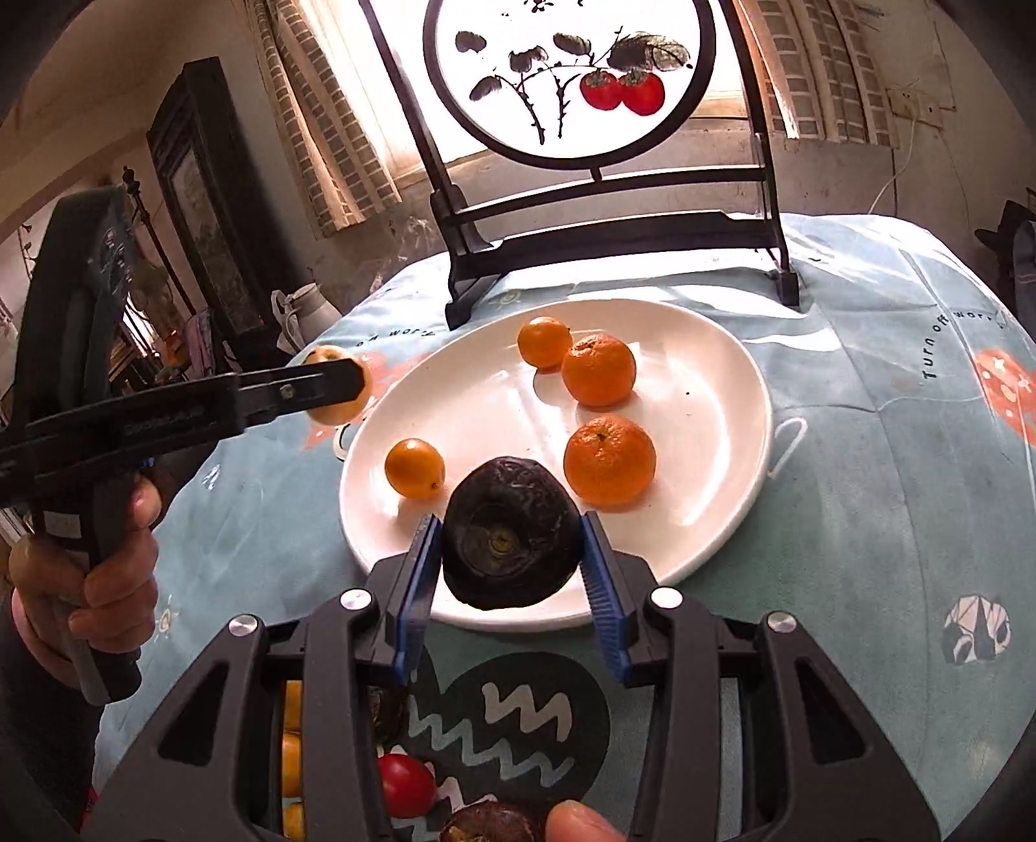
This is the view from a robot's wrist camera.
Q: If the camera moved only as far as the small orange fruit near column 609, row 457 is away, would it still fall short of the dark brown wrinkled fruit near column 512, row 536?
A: No.
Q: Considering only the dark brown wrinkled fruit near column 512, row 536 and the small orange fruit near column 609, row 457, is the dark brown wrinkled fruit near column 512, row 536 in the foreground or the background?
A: The foreground.
